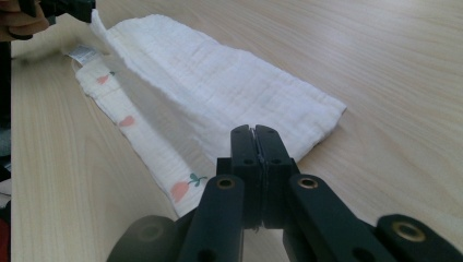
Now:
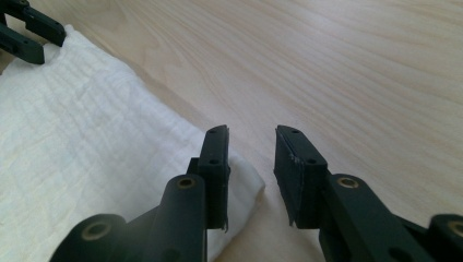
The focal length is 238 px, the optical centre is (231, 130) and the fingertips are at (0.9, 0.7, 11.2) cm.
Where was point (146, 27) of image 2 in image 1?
[219, 27]
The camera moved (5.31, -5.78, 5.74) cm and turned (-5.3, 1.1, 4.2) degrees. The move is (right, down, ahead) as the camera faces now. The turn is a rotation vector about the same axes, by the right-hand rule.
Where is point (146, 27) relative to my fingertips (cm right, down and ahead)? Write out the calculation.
Match in image 1: (219, 27)
Lens distortion: small
Corrected for the turn = (219, 27) rotated by (5.3, -1.1, -4.2) degrees = (205, 1)
Parallax in x = 205 - 146 = 59 px
Pixels from centre = 205 - 231 = -26 px
Depth = (focal length * move right - pixels from centre * move ahead) / parallax = (238 * 5.31 - (-26) * 5.74) / 59 = (1263.78 - (-149.24)) / 59 = 1413.02 / 59 = 23.9 cm
Right of the camera = (x - centre x) * depth / focal length = (146 - 231) * 23.9 / 238 = -8.5 cm
Down from the camera = (y - centre y) * depth / focal length = (27 - 130) * 23.9 / 238 = -10.3 cm
From the fingertips = (right, down, depth) - fingertips = (-8.5, -10.3, 23.9) - (0.9, 0.7, 11.2) = (-9.4, -11.0, 12.7) cm
Between the fingers? no
